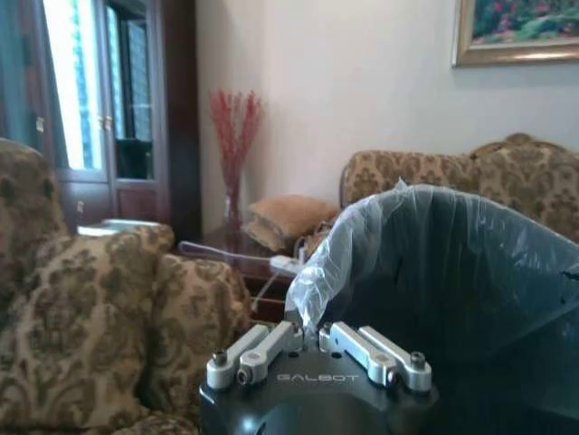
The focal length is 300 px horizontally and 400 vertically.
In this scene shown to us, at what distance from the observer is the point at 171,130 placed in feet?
6.39

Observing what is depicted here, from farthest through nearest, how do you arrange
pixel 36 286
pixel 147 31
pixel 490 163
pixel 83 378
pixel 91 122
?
1. pixel 91 122
2. pixel 147 31
3. pixel 490 163
4. pixel 36 286
5. pixel 83 378

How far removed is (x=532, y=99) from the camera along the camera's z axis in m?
1.79

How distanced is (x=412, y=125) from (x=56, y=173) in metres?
2.50

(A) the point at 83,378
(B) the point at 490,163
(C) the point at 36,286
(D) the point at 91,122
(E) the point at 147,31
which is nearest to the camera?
(A) the point at 83,378

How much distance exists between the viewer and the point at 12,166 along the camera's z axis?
89.1cm

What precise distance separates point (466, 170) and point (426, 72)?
0.57 m

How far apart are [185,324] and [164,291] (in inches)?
3.97

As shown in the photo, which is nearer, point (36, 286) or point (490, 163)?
point (36, 286)

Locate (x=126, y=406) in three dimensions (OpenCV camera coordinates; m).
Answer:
(-0.396, 0.333, 0.688)

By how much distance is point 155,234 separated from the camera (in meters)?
0.85

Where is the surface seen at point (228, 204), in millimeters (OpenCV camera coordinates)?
(-459, -76, 2071)

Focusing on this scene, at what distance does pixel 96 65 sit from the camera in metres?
1.96

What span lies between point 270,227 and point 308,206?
0.880ft

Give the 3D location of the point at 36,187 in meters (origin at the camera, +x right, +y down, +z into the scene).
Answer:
(-0.831, -0.075, 0.944)

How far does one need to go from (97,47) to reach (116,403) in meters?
1.94

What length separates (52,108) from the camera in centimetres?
211.9

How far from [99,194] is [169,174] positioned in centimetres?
57.5

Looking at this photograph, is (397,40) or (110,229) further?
(397,40)

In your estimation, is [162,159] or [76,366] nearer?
[76,366]

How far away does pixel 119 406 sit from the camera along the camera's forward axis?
2.237ft

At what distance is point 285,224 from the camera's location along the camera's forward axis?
1.63 meters

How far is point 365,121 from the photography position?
2021 millimetres
